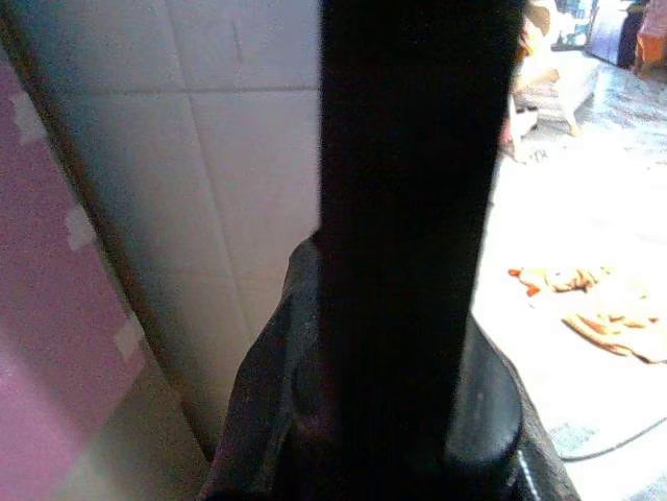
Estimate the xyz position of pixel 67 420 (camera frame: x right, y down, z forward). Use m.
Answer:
(-0.252, 0.163, 0.398)

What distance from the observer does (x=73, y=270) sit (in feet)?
1.35

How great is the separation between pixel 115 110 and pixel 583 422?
1.01m

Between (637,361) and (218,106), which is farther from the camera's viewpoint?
(637,361)

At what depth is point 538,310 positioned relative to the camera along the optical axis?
116.0cm

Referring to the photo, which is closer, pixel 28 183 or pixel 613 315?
pixel 28 183

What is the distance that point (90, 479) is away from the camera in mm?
427

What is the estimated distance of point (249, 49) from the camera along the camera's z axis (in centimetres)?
39.3

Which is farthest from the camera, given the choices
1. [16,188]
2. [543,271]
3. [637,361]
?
[543,271]

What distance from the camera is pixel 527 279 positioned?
49.27 inches

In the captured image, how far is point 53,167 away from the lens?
39.4cm

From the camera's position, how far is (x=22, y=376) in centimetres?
35.6

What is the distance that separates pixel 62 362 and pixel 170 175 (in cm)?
22.3

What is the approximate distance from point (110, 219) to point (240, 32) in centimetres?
30.0

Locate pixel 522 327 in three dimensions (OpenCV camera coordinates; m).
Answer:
(0.491, 0.212, 1.114)

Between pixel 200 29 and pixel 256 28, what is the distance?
0.06 metres

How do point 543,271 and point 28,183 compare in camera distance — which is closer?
point 28,183

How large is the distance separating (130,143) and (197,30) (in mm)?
157

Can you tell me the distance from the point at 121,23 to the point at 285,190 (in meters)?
0.22

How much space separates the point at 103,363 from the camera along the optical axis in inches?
17.53

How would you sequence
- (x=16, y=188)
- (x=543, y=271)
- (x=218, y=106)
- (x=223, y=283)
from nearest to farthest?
(x=16, y=188) → (x=218, y=106) → (x=223, y=283) → (x=543, y=271)

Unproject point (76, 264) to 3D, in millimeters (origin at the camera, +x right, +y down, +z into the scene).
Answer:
(-254, 18, 416)

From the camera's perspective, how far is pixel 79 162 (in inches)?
19.64
